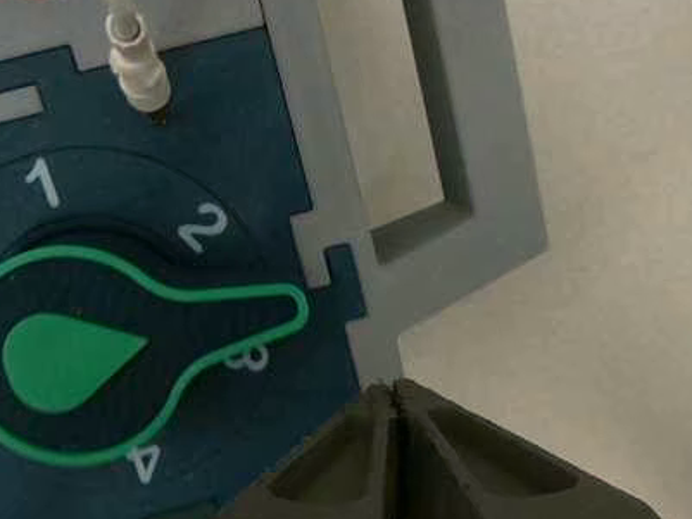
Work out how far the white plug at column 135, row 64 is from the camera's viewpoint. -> 0.121 meters
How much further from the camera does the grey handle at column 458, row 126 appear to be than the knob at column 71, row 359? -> 0.021 meters
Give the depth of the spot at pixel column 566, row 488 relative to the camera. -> 0.088 meters
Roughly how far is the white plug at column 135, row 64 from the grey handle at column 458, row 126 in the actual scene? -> 0.066 meters
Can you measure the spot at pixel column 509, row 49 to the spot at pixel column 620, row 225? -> 0.123 meters
